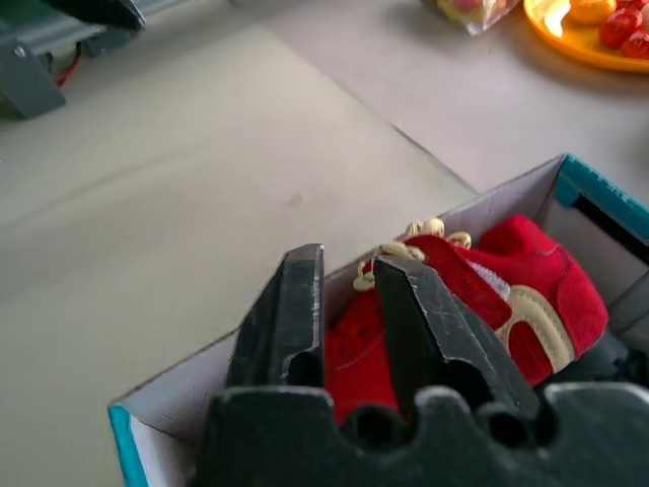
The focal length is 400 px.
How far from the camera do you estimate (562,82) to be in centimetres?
33.0

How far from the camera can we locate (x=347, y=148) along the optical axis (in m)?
0.316

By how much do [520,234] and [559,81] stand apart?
0.248 metres

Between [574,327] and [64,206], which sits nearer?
[574,327]

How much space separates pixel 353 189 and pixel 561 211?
0.138m

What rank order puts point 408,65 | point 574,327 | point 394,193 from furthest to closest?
1. point 408,65
2. point 394,193
3. point 574,327

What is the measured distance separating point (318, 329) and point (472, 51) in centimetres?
38.9

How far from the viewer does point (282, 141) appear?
0.331 meters

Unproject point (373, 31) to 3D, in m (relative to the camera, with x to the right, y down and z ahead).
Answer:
(0.056, -0.217, 0.412)

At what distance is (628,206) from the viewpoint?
161mm

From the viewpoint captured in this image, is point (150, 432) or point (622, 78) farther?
point (622, 78)

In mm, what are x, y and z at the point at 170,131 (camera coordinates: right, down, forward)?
(-133, -100, 358)

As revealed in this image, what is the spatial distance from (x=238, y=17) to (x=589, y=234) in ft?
1.446

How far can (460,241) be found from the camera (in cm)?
16.0

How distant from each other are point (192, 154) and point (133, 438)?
0.827 ft

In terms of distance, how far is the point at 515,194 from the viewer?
17.6cm

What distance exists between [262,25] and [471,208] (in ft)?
1.248

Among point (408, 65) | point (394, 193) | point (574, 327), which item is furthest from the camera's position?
point (408, 65)

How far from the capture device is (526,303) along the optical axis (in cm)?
14.0

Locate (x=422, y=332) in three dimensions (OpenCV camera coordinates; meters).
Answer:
(0.018, 0.016, 0.071)

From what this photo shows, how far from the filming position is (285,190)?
0.975 ft

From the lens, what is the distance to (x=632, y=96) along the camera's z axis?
30.9cm

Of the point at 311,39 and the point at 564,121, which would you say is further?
the point at 311,39
